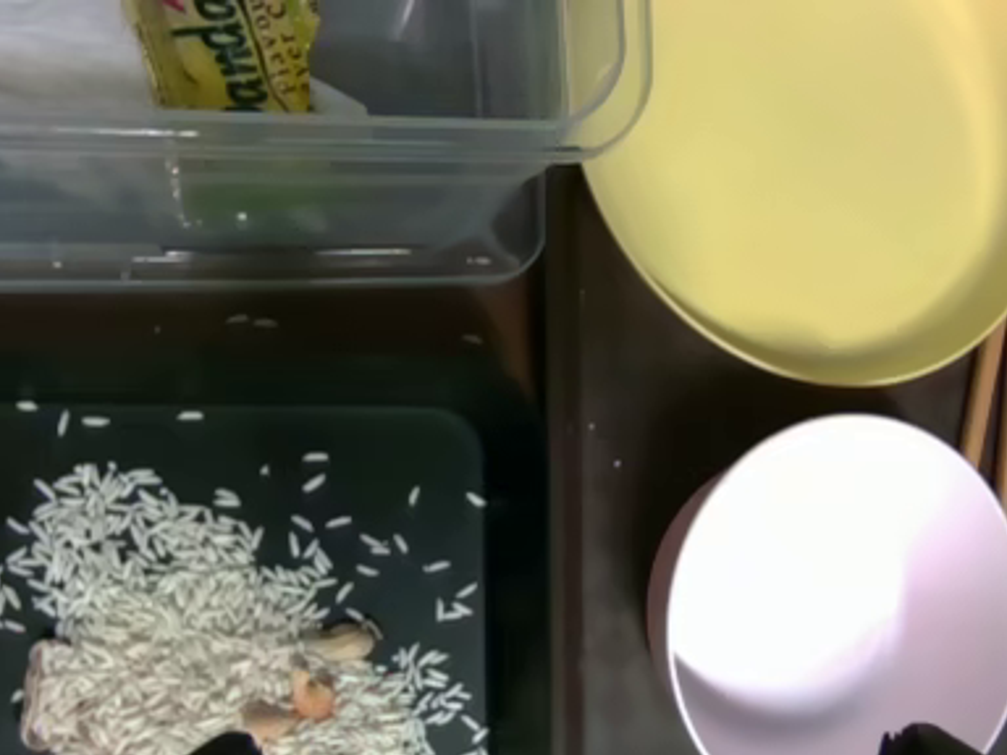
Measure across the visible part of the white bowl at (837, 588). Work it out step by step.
Physical size ~ 11.9 cm
Edge pixels: (689, 727), (997, 509)
Size in pixels = sqrt((997 - 689)**2 + (727 - 509)**2) = 377 px
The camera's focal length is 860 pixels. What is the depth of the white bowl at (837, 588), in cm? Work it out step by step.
Depth = focal length * physical size / size in pixels = 860 * 11.9 / 377 = 27.1 cm
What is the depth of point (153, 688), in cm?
23.0
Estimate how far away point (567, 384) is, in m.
0.266
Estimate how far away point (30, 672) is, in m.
0.223
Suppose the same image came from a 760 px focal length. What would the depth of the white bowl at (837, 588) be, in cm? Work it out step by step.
Depth = focal length * physical size / size in pixels = 760 * 11.9 / 377 = 24.0 cm
